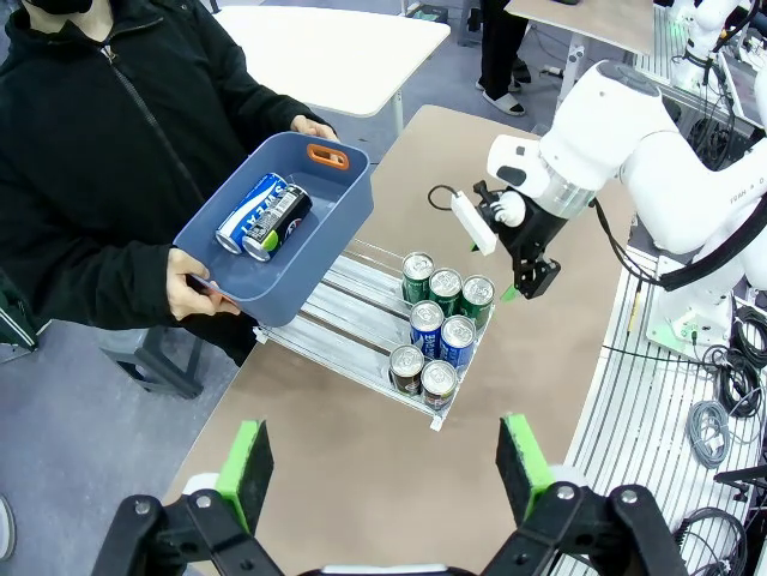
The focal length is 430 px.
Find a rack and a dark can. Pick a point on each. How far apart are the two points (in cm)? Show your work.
Rack: at (352, 321), depth ≈ 79.6 cm
Dark can: at (283, 216), depth ≈ 59.9 cm
Gap across the image ≈ 18.4 cm
Depth gap = 79.6 − 59.9 = 19.7 cm
Distance = √(gap across the image² + depth gap²) = √(18.4² + 19.7²) = 27.0 cm
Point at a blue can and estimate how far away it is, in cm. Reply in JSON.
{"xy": [230, 234], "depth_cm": 58.4}
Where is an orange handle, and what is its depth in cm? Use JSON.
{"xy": [324, 155], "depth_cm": 64.9}
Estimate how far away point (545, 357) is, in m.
0.74
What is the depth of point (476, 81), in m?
2.55
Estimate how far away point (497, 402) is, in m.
0.71
